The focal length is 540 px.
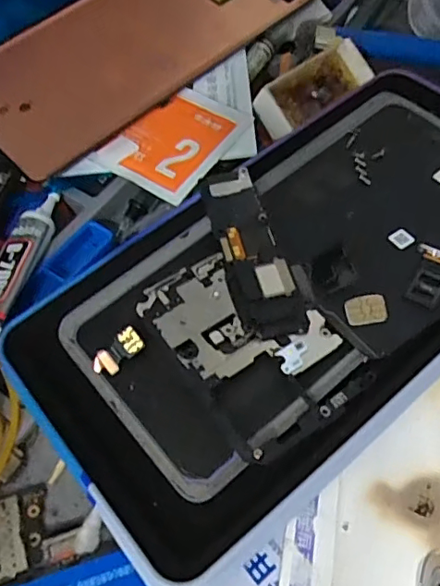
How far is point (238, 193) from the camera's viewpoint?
19.1 centimetres

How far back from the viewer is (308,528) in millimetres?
144

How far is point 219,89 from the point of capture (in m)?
0.223

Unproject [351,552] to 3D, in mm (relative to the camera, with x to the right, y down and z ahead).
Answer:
(35, 69, 143)

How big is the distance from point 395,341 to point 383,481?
0.040 meters

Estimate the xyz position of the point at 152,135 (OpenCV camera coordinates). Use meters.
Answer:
(-0.026, -0.061, 0.211)

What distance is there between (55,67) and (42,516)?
0.174m

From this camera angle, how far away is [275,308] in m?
0.164

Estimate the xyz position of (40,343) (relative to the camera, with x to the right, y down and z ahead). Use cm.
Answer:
(-5.6, 1.6, 16.9)

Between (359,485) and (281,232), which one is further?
(281,232)

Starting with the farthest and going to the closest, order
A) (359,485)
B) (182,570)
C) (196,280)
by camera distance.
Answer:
1. (196,280)
2. (359,485)
3. (182,570)

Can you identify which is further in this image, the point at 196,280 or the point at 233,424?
the point at 196,280

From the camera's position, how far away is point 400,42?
0.234m

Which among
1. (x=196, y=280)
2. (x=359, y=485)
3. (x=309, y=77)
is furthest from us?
(x=309, y=77)

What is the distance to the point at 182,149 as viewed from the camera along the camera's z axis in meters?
0.206

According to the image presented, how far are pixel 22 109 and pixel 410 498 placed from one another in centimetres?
19.6

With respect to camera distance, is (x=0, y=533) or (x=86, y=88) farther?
(x=86, y=88)

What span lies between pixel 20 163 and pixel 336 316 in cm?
13.0

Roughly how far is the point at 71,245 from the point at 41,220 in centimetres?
1.4

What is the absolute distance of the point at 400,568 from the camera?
14.1 centimetres

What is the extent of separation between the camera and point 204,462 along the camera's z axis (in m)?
0.148

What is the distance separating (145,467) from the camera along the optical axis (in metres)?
0.149

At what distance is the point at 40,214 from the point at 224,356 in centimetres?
8.9
